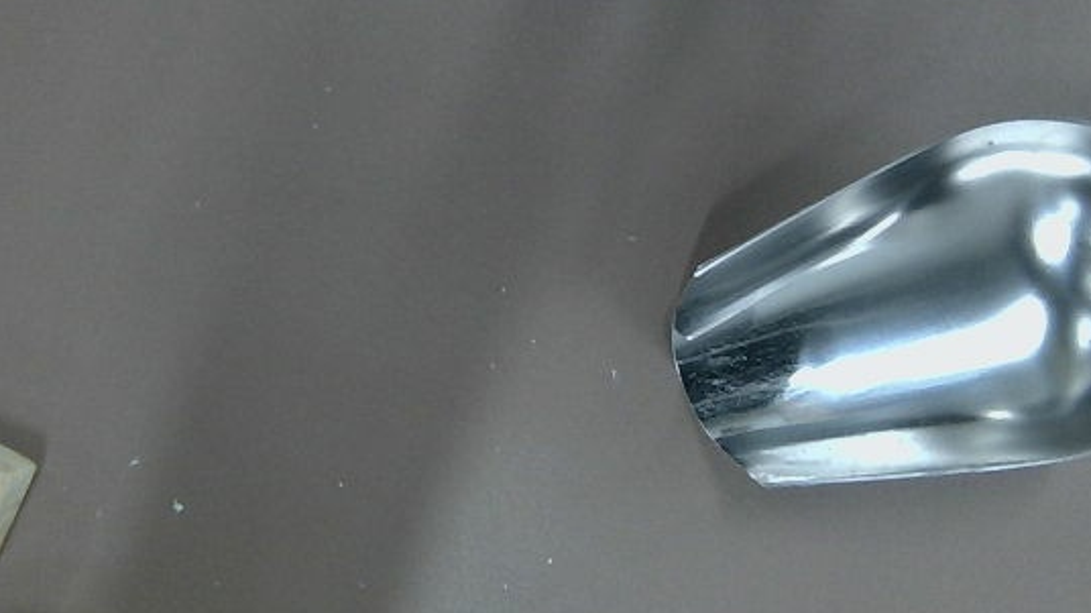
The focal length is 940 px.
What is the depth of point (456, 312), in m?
0.294
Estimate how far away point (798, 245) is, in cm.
28.3
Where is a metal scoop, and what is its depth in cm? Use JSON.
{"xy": [998, 304], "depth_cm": 27.5}
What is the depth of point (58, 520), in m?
0.294
